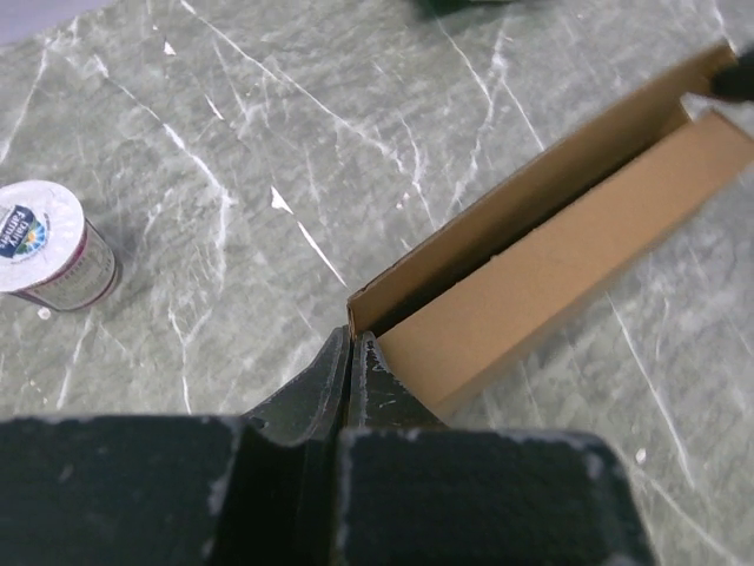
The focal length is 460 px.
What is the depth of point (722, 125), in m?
0.21
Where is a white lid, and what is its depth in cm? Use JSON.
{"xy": [43, 221], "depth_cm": 26.5}
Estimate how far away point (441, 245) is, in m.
0.17
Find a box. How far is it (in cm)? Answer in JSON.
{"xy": [473, 300], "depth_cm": 16.6}
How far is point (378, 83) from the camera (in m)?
0.39
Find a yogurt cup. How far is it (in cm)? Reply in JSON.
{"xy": [59, 264], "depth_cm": 25.5}
